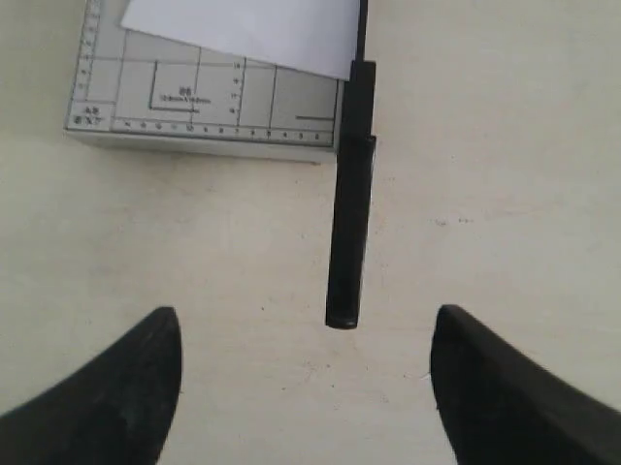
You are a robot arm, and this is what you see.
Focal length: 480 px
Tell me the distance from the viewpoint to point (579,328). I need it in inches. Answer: 11.8 in, roughly.
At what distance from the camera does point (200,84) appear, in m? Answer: Roughly 0.304 m from the viewpoint.
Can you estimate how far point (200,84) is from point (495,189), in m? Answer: It's about 0.203 m.
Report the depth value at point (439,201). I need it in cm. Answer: 31.8 cm or so.
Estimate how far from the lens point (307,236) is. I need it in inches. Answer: Maybe 12.6 in.
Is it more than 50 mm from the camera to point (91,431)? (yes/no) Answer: yes
